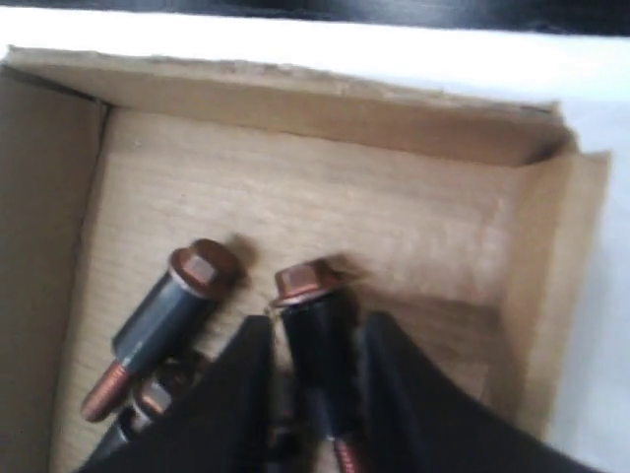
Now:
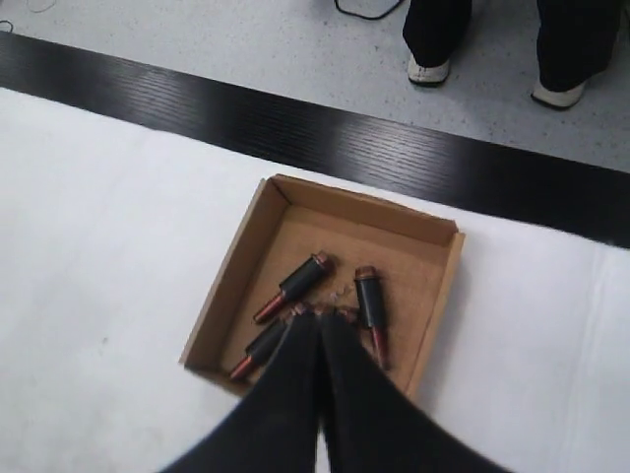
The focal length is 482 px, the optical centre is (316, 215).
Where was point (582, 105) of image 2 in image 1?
out of view
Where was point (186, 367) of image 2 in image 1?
out of view
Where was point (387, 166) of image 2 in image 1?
out of view
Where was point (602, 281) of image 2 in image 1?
out of view
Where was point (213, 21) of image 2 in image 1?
out of view
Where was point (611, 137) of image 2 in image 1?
out of view
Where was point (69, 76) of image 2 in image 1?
out of view
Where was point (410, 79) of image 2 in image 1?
out of view
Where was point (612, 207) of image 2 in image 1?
out of view
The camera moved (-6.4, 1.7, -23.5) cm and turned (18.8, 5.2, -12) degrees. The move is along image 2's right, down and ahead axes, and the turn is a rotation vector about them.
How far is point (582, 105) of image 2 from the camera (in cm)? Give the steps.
Match in image 1: out of view, so can't triangulate
Estimated depth ≈ 116.1 cm
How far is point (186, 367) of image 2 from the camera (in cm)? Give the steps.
Match in image 1: out of view, so can't triangulate
Estimated depth ≈ 33.4 cm
